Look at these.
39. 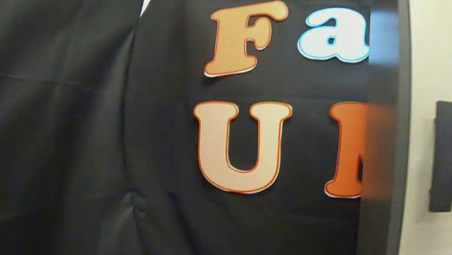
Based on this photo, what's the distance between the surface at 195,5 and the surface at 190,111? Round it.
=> 0.49 meters
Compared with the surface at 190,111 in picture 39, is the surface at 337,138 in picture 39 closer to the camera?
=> yes
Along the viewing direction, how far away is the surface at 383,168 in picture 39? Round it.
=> Roughly 0.35 meters from the viewpoint.
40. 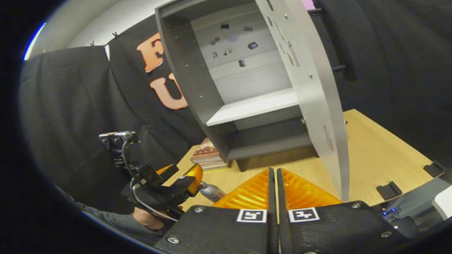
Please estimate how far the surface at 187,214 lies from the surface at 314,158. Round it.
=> I'd say 0.67 meters.
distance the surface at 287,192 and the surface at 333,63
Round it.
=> Looks like 1.04 meters.
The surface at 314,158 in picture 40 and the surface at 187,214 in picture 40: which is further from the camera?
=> The surface at 314,158 in picture 40 is farther.
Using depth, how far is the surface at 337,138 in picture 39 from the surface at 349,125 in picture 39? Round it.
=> 0.05 meters
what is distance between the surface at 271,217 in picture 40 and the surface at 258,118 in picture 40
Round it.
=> ~0.98 meters
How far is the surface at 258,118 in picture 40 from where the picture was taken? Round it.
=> About 1.04 meters from the camera.
